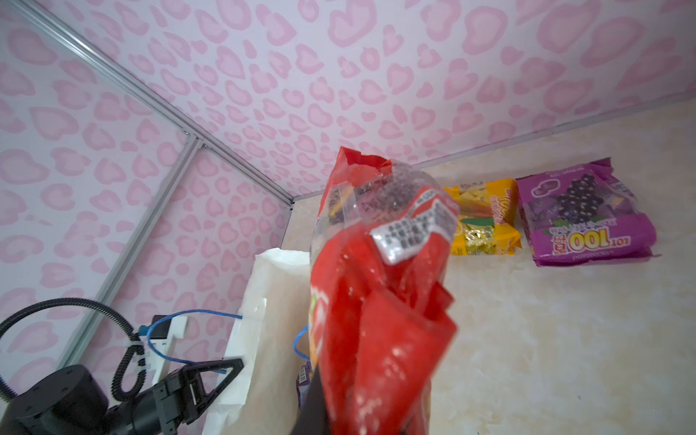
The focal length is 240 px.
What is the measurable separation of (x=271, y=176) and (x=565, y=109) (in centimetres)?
87.4

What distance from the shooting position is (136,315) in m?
0.647

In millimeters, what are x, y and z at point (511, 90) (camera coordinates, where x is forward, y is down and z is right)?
(489, -241, 333)

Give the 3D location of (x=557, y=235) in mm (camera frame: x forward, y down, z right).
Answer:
(372, 24, 323)

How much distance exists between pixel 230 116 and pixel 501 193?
73.4cm

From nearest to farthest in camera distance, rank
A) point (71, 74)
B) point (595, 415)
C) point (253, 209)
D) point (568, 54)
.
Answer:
point (595, 415) → point (568, 54) → point (71, 74) → point (253, 209)

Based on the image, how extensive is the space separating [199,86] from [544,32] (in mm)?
767

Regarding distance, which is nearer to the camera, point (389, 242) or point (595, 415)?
point (389, 242)

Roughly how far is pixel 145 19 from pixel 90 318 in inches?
25.25

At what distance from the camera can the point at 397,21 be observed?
43.5 cm

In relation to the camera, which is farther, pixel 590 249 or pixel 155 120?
pixel 155 120

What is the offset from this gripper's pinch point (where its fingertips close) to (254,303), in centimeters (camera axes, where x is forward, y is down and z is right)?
(36.0, 9.8, -16.9)

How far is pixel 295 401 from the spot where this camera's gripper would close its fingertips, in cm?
51.7

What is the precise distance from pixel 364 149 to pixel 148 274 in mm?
692

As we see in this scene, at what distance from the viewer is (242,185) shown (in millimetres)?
920

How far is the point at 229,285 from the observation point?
0.845 meters

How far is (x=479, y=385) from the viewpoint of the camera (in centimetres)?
40.2

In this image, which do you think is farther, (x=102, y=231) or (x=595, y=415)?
(x=102, y=231)

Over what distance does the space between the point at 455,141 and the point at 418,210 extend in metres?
0.631

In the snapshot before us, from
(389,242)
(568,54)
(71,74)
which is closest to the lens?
(389,242)

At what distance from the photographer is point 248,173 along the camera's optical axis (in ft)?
3.020

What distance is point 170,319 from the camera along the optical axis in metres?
0.361

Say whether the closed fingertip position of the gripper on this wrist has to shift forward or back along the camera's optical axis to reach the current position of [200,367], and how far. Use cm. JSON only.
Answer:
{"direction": "forward", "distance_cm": 26.2}

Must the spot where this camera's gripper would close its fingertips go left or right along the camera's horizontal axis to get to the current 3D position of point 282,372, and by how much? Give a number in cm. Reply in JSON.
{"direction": "left", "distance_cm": 12.3}

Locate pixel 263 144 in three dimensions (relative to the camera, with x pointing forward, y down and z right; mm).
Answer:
(798, -228, -271)

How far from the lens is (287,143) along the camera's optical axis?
0.773 metres

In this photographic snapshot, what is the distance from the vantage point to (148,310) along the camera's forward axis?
26.24 inches
